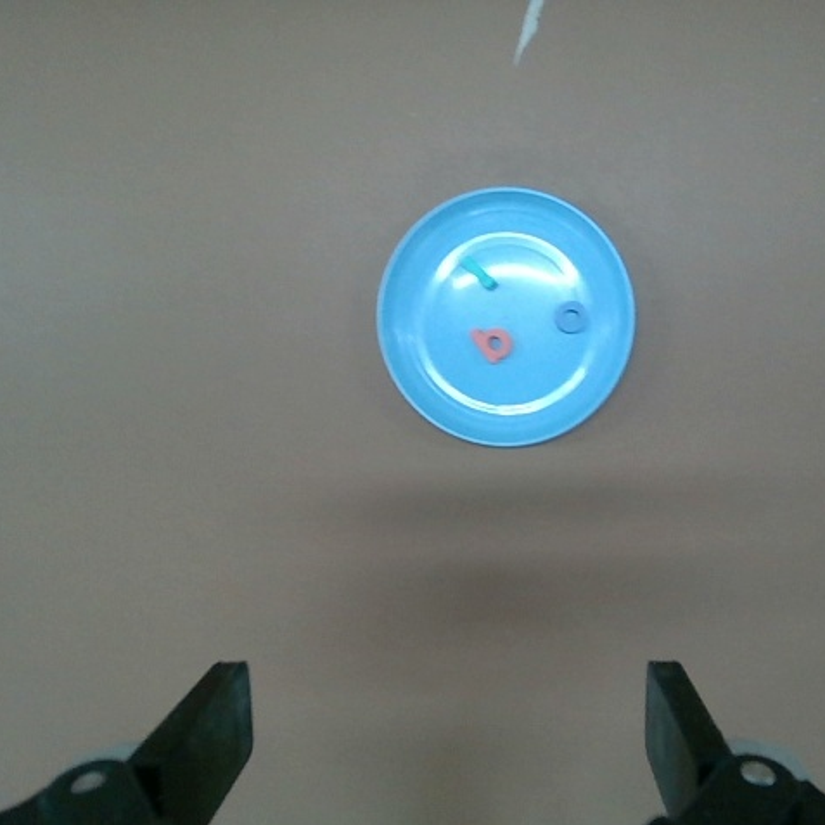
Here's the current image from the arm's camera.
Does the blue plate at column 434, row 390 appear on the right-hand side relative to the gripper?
No
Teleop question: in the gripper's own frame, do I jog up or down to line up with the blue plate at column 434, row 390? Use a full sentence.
In gripper coordinates, the vertical direction toward the blue plate at column 434, row 390 is up.
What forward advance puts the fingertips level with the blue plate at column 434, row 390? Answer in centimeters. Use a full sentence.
The gripper's remaining advance to be level with the blue plate at column 434, row 390 is 37.9 centimeters.
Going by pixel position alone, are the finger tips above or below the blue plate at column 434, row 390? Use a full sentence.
In the photo, the finger tips are below the blue plate at column 434, row 390.
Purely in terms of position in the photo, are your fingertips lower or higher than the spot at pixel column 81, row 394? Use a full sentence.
In the photo, the fingertips appear lower than the spot at pixel column 81, row 394.
